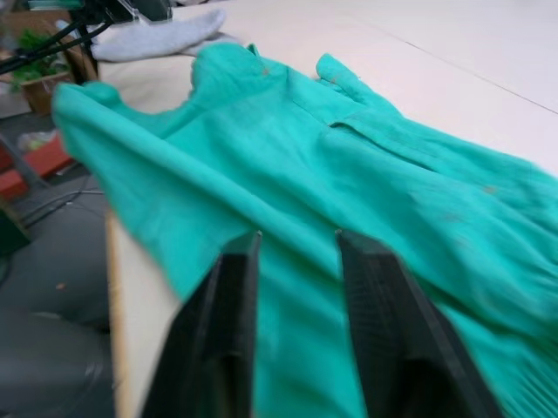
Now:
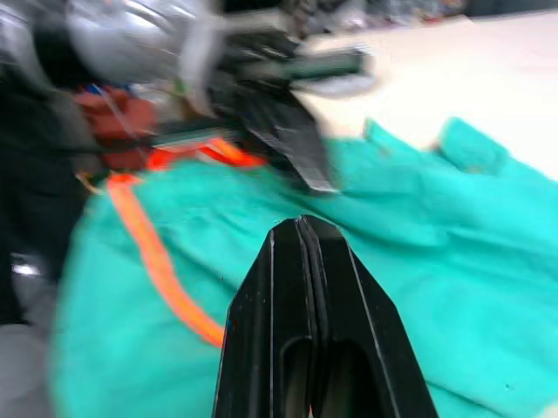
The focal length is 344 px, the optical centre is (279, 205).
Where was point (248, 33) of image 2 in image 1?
out of view
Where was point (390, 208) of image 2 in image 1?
[269, 115]
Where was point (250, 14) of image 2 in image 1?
out of view
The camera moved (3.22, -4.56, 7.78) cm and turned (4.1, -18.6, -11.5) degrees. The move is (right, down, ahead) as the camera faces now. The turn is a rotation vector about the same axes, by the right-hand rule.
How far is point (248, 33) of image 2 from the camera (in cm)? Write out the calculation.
In image 1: out of view, so can't triangulate
Estimated depth ≈ 16.0 cm
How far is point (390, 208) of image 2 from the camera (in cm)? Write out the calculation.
In image 1: (269, 115)
Lens distortion: small
Without the rotation = (269, 115) rotated by (-4.1, 18.6, 11.5) degrees = (399, 148)
Parallax in y = 148 − 208 = -60 px
Pixels from centre = 148 − 205 = -57 px
Depth = (focal length × move down − pixels from centre × move ahead) ÷ parallax = (344 × (-4.56) − (-57) × 7.78) ÷ (-60) = (-1568.64 − (-443.46)) ÷ (-60) = -1125.18 ÷ (-60) = 18.8 cm
